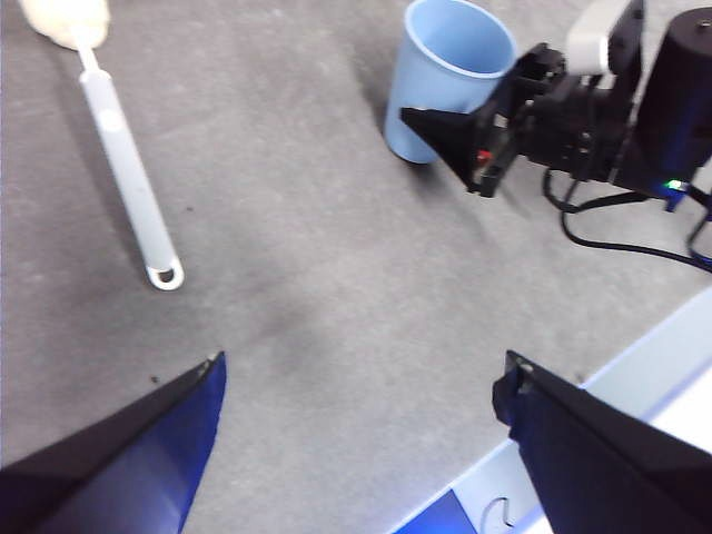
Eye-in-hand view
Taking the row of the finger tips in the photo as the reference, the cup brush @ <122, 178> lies above it.
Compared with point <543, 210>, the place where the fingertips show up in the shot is lower.
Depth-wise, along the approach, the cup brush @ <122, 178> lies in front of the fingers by 22 cm.
